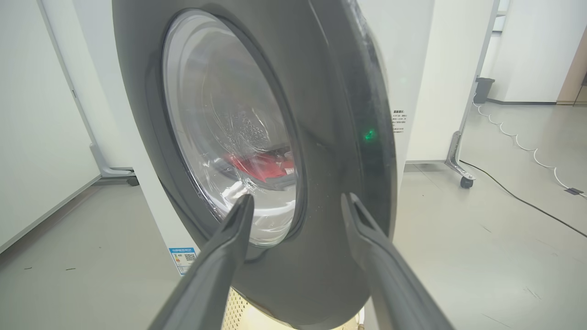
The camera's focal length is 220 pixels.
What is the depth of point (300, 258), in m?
0.181
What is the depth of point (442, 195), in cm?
92.7
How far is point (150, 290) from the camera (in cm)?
57.2
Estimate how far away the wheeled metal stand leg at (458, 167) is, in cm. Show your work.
Physical span ~ 22.7 cm
Edges: (451, 141), (465, 188)
Apparent span = sqrt((465 - 451)**2 + (188 - 141)**2) = 49 px
Depth = focal length * physical span / apparent span = 220 * 22.7 / 49 = 101.9 cm
